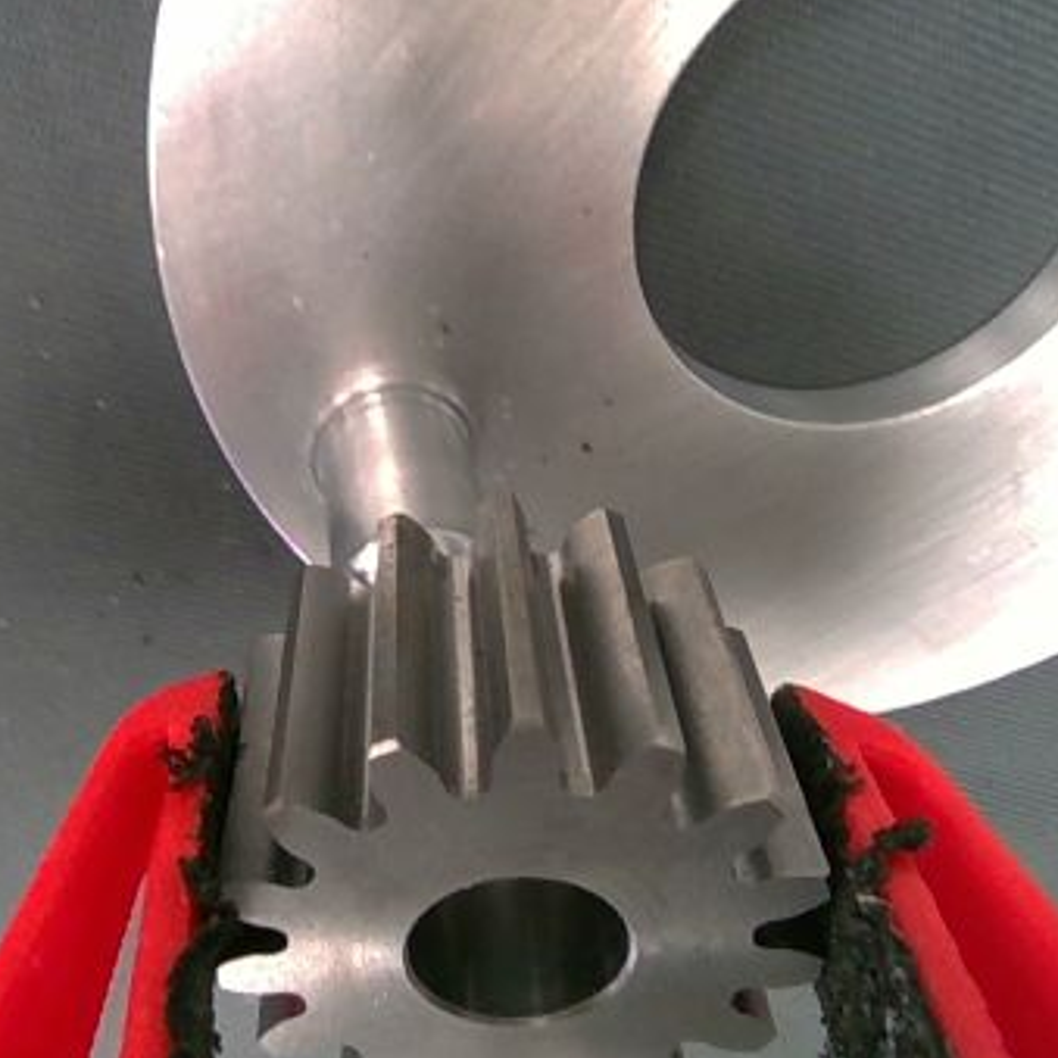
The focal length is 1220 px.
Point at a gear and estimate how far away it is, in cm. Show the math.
Pixel: (525, 831)
Endpoints: (233, 806), (810, 821)
Span in the image = sqrt((810 - 233)^2 + (821 - 806)^2) = 577 px
Actual span: about 3.8 cm
Distance = focal length * actual span / span in the image = 1220 * 3.8 / 577 = 8.0 cm
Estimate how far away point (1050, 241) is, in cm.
12.3
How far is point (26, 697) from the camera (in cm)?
14.1
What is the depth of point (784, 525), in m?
0.130
